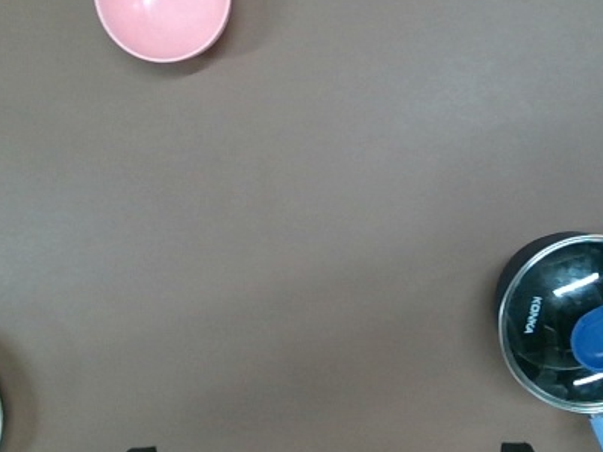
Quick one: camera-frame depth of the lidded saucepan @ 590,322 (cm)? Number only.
47.0
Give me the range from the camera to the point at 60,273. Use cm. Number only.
69.5
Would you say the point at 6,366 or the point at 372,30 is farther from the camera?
point at 6,366
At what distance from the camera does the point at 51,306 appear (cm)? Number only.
70.1
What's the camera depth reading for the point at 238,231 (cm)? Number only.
65.0
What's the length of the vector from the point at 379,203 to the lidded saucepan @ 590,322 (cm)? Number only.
24.5
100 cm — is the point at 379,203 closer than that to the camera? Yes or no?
Yes
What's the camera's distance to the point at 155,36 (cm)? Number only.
62.6
